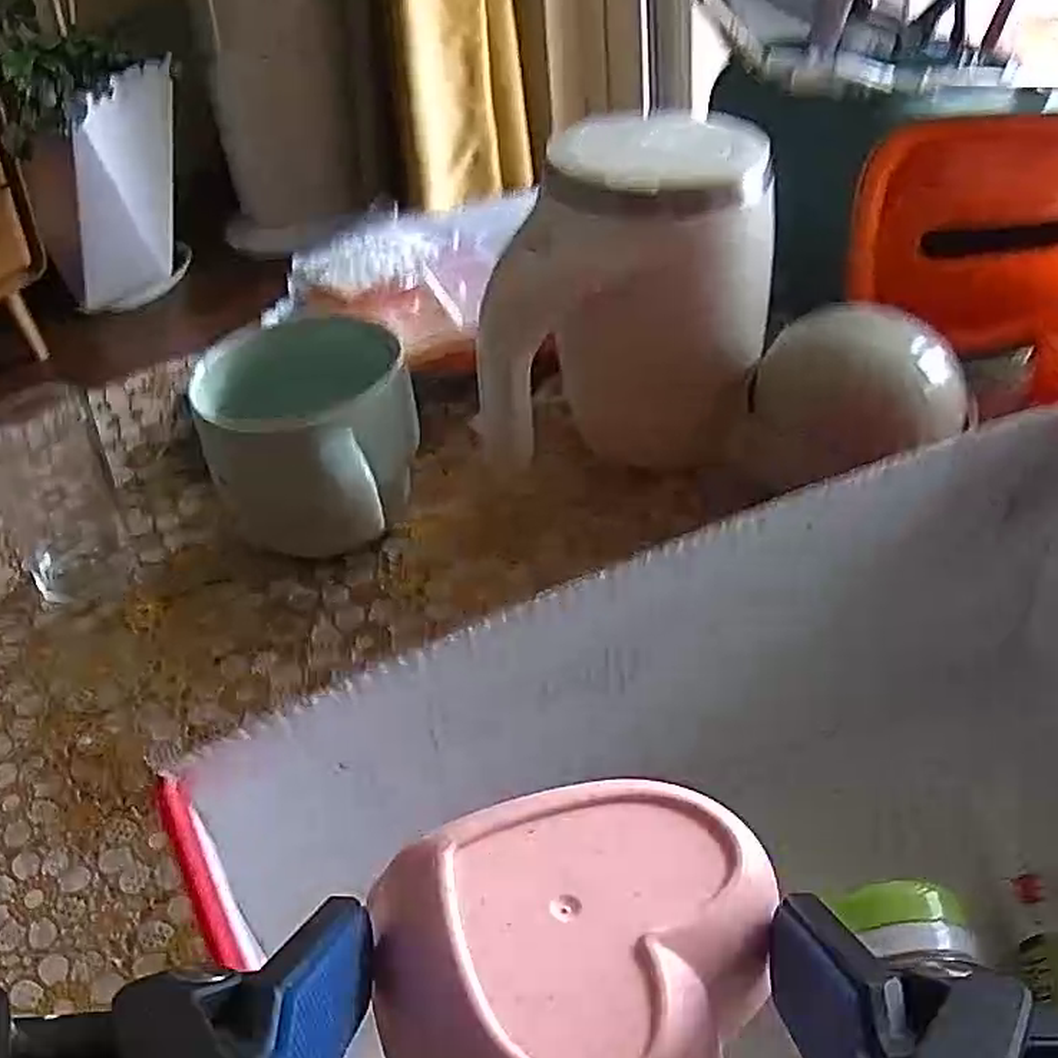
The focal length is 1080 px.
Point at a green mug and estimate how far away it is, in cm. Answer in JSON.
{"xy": [303, 432], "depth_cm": 36.5}
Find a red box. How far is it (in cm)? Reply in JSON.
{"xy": [869, 654], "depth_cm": 31.7}
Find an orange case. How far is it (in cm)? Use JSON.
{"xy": [998, 217], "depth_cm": 43.0}
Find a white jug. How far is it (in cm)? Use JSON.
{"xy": [654, 281], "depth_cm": 37.9}
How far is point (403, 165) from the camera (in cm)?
155.9
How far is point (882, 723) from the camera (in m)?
0.338
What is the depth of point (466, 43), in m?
1.436
